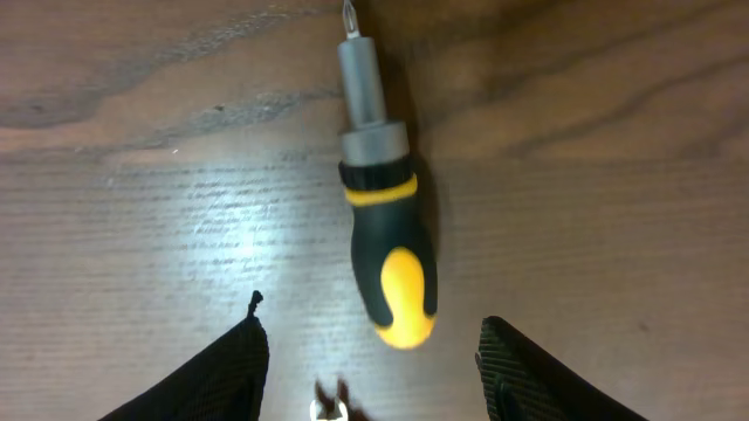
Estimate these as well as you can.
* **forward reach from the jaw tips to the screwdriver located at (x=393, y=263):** 3cm.
